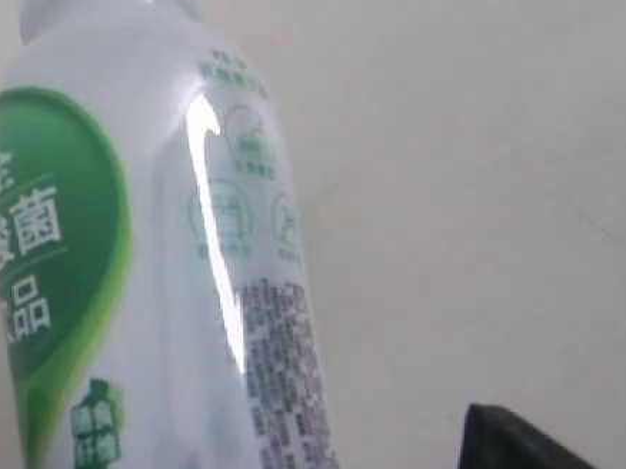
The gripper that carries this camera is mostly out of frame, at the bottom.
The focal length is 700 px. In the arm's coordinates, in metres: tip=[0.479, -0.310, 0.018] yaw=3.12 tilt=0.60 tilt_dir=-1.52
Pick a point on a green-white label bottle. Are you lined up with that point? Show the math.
Green-white label bottle: at (153, 312)
Where the gripper would land if lowered straight down: (231, 453)
Offset right in the image ≈ -0.011 m
Offset up in the image ≈ 0.021 m
Image right, in the arm's axes = (cos(yaw), sin(yaw)) = (cos(3.12), sin(3.12)) = (-1.000, 0.022)
Image up, in the arm's axes = (-sin(yaw), cos(yaw)) = (-0.022, -1.000)
Move = offset right * image right + offset up * image up = -0.011 * (-1.000, 0.022) + 0.021 * (-0.022, -1.000) = (0.011, -0.021) m
New position = tip + move = (0.479, -0.310) + (0.011, -0.021) = (0.490, -0.331) m
Length of the move = sqrt(0.011^2 + (-0.021)^2) = 0.024 m
Lined up (within 0.02 m)? 0.024 >= 0.02, so no
